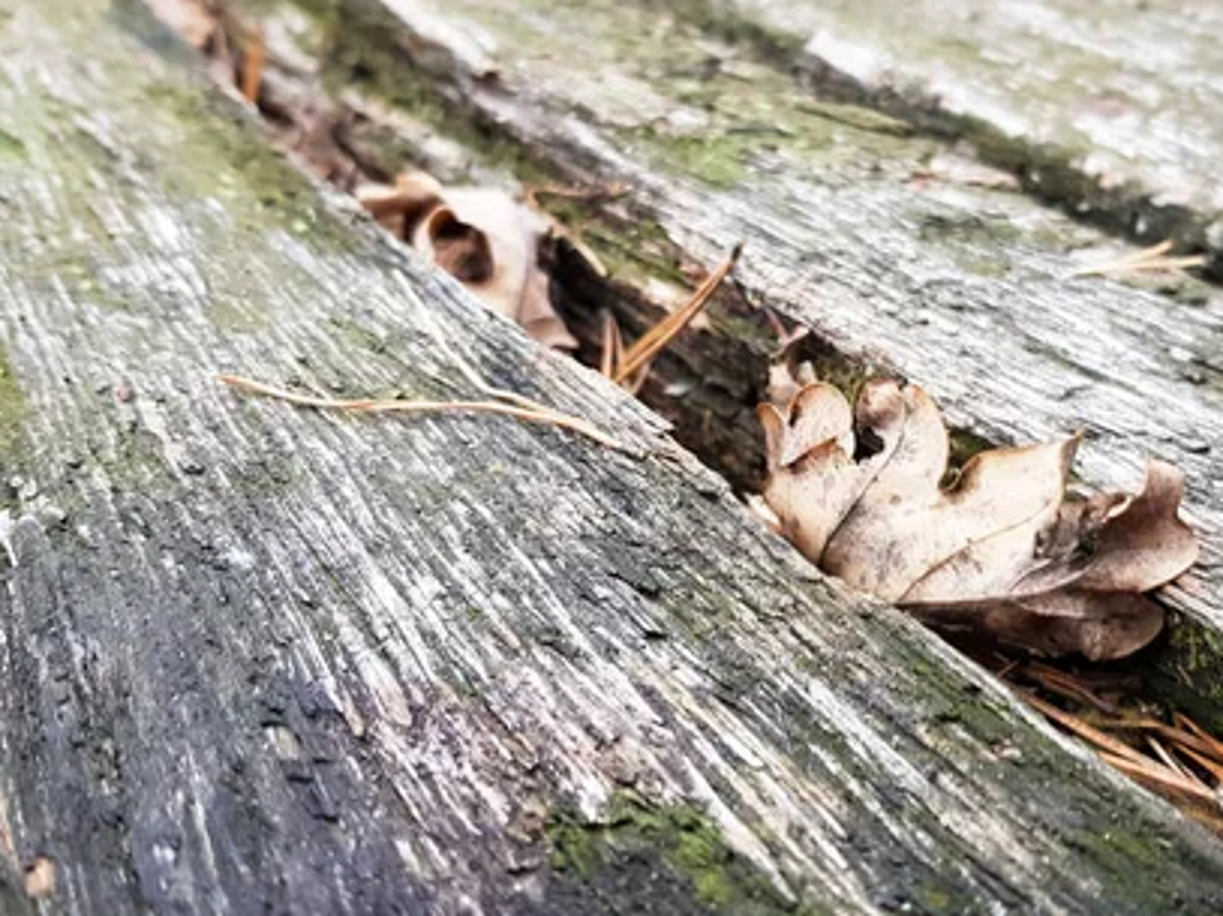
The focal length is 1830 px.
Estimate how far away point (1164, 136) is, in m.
0.32
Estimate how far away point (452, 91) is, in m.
0.34
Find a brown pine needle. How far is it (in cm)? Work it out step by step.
Location: (428, 406)
Opposite edges: (220, 379), (617, 442)
Size in pixels = √((617 − 220)² + (442 − 379)²) = 402 px
Actual size ≈ 5.5 cm
Distance = focal length × actual size ÷ size in pixels = 1830 × 5.5 ÷ 402 = 25.0 cm
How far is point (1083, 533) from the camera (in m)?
0.23
